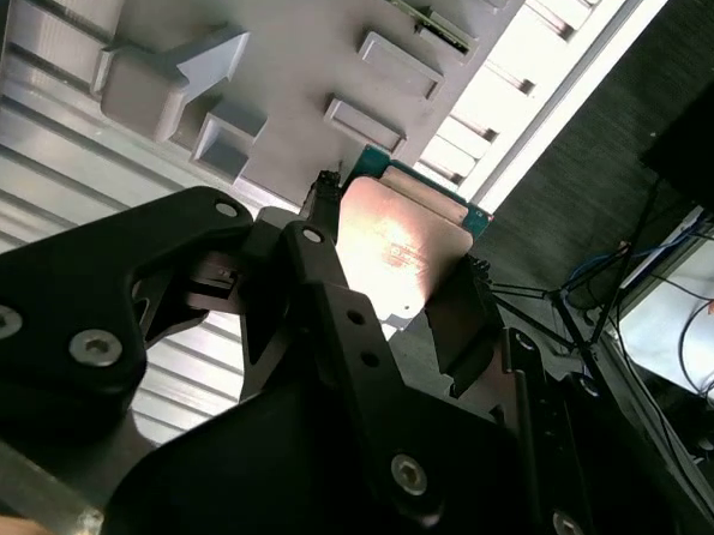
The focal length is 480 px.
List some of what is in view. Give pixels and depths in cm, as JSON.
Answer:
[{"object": "green memory stick", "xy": [429, 24], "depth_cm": 28.2}, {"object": "cpu", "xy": [397, 245], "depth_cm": 14.5}]

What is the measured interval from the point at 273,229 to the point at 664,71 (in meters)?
1.27

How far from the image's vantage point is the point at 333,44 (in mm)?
310

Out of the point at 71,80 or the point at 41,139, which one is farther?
the point at 41,139

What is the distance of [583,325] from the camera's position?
4.507ft

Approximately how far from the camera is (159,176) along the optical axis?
37.3cm

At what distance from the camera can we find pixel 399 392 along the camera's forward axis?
74 millimetres

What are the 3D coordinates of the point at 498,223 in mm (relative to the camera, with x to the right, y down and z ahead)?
(390, -121, 1312)

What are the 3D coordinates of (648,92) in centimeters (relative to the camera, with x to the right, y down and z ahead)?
(68.0, -40.8, 109.8)

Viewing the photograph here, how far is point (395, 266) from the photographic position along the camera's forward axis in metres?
0.15

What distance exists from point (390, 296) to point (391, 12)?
22.2 cm

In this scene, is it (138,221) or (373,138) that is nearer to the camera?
(138,221)

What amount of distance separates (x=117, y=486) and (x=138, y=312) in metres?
0.04

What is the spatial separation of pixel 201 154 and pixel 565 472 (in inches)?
11.63

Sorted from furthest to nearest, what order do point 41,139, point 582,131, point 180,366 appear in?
point 582,131 → point 180,366 → point 41,139

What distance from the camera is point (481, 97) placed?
331 mm

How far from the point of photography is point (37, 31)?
0.32m

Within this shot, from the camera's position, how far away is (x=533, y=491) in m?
0.07
